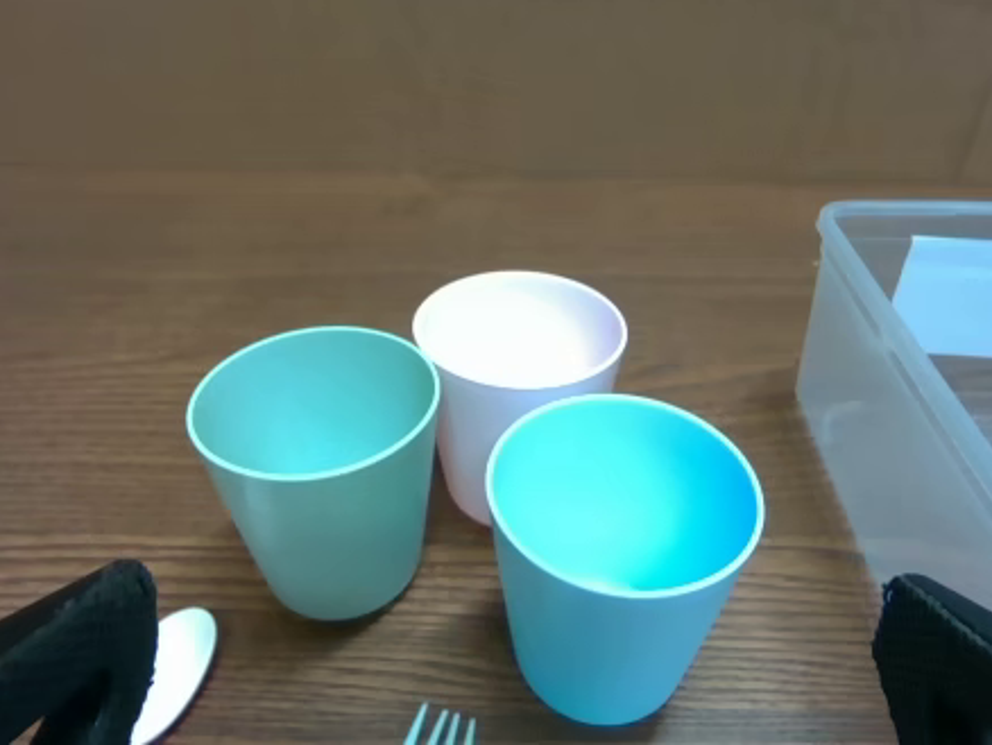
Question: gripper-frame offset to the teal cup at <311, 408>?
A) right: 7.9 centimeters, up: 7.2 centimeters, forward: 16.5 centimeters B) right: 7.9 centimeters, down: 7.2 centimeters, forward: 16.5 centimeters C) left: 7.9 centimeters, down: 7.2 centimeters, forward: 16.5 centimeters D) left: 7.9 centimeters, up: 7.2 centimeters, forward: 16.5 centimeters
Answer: C)

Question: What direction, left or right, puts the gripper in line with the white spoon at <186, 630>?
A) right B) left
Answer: B)

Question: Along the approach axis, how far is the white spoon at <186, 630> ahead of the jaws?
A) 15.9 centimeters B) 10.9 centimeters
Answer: B)

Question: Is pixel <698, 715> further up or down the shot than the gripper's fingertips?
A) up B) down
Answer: B)

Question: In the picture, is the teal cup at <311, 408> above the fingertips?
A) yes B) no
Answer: A)

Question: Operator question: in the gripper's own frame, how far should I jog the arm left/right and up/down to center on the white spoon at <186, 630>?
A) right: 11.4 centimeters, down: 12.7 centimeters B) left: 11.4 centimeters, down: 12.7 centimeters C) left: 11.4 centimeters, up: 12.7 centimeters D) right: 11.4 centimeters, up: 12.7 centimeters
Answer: B)

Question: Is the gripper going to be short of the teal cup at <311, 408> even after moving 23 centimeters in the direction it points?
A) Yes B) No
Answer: B)

